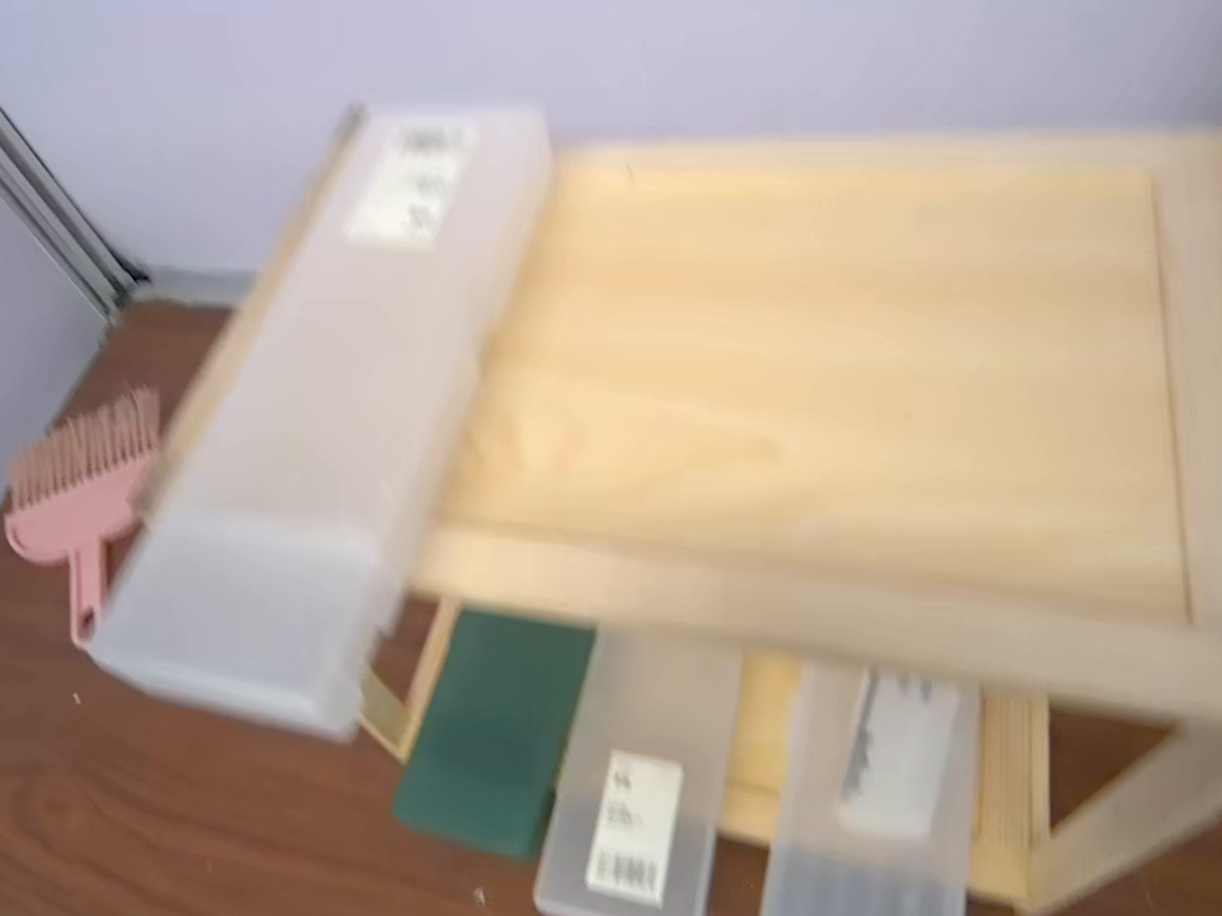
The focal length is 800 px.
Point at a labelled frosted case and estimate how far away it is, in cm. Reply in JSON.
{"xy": [649, 750], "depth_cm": 37.8}
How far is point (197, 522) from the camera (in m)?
0.24
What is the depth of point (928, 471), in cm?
21.2
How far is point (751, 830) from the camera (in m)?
0.37
